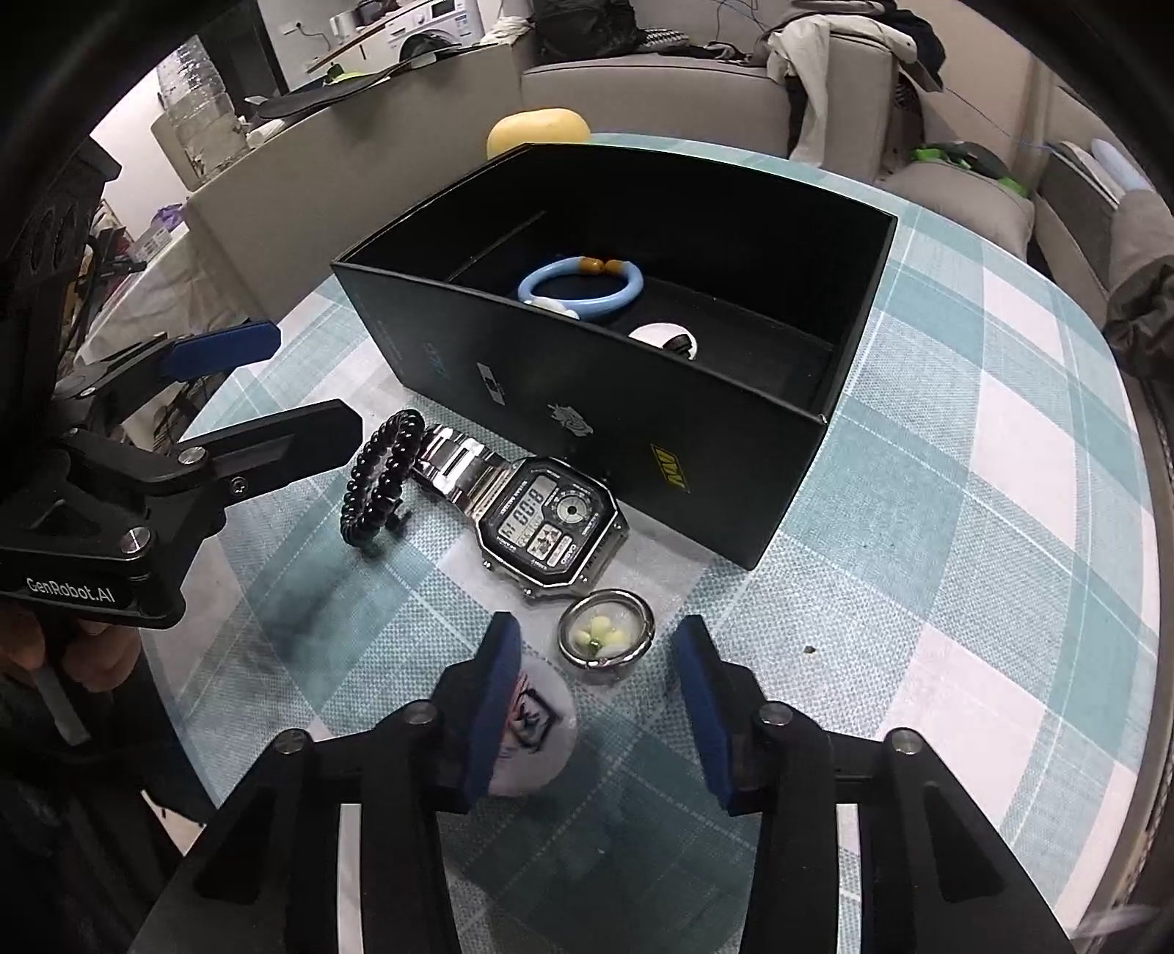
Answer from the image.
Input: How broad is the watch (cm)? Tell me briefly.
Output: About 3.5 centimeters across.
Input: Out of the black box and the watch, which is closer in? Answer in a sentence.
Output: The watch sits closer.
